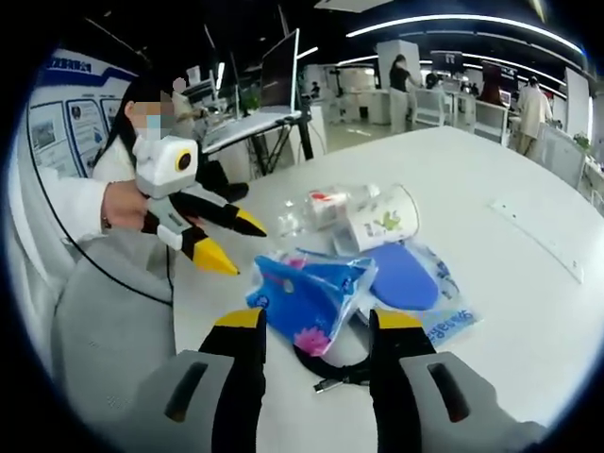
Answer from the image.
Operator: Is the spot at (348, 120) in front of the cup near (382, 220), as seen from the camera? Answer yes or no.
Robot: no
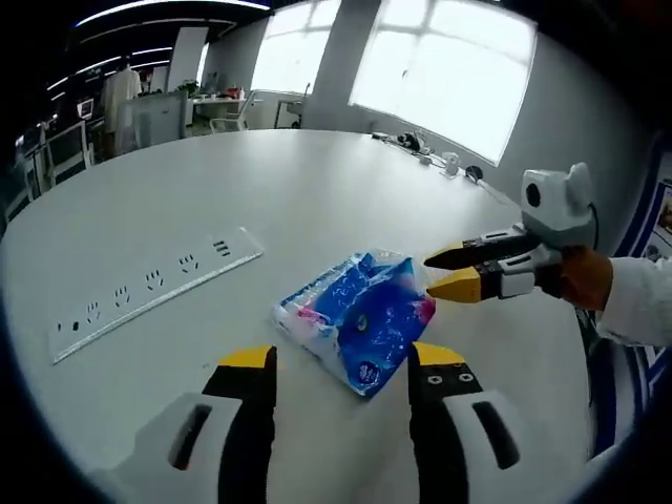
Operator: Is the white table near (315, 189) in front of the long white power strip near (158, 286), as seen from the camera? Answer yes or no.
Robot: no
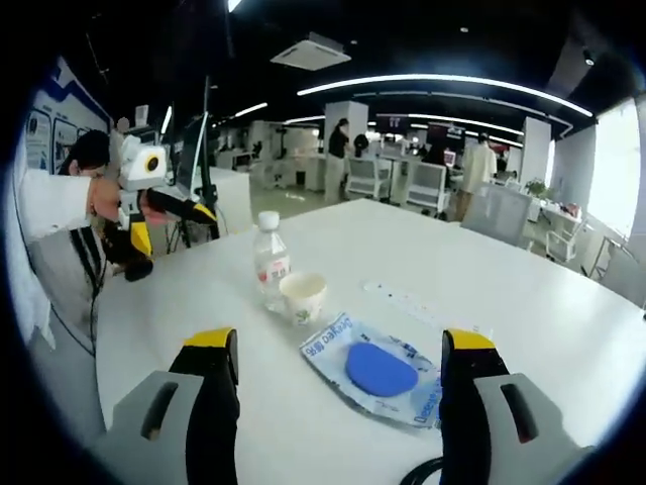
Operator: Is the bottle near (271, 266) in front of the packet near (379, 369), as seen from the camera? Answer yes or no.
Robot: no
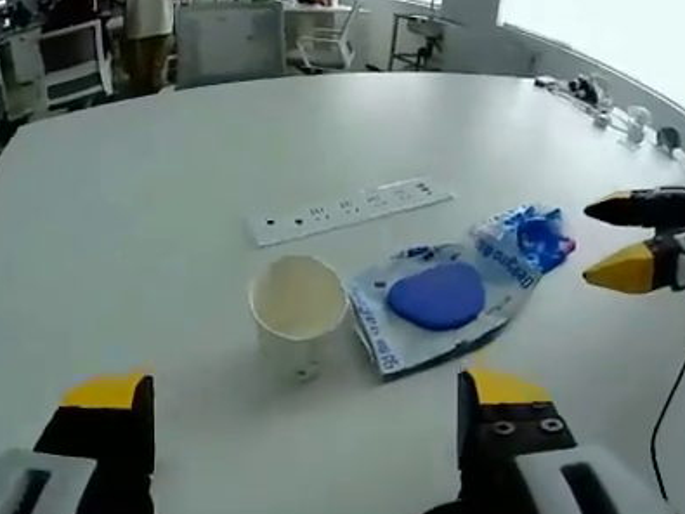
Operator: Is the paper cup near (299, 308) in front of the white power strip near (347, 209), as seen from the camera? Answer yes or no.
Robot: yes
